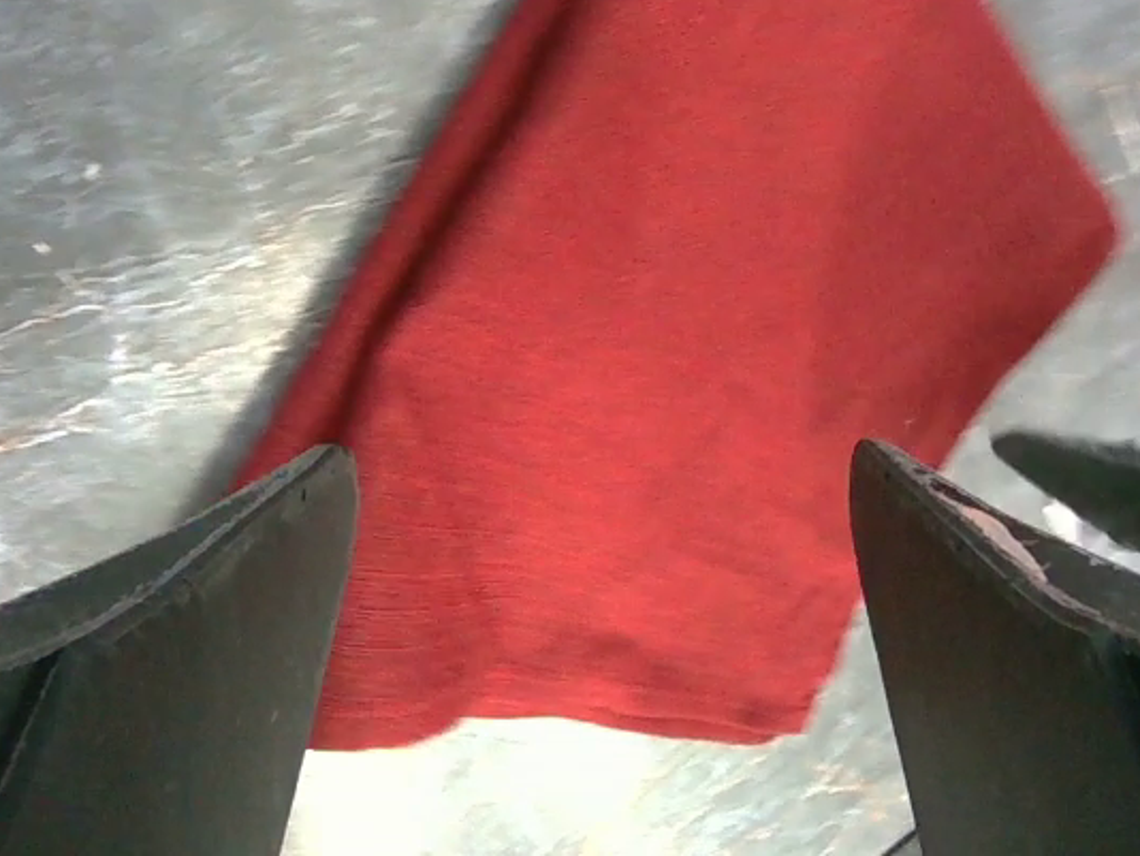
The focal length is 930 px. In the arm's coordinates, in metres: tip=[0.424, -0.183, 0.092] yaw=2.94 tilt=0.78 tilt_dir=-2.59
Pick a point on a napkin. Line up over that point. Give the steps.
Napkin: at (694, 261)
Going straight down, the gripper lands at: (408, 335)
Offset right in the image ≈ 0.084 m
Offset up in the image ≈ 0.002 m
Image right, in the arm's axes = (cos(yaw), sin(yaw)) = (cos(2.94), sin(2.94)) = (-0.980, 0.200)
Image up, in the arm's axes = (-sin(yaw), cos(yaw)) = (-0.200, -0.980)
Move = offset right * image right + offset up * image up = 0.084 * (-0.980, 0.200) + 0.002 * (-0.200, -0.980) = (-0.083, 0.015) m
Target = tip + move = (0.424, -0.183) + (-0.083, 0.015) = (0.341, -0.168) m
Length of the move = sqrt((-0.083)^2 + 0.015^2) = 0.084 m
Lined up before moving (within 0.02 m)? 0.084 >= 0.02, so no
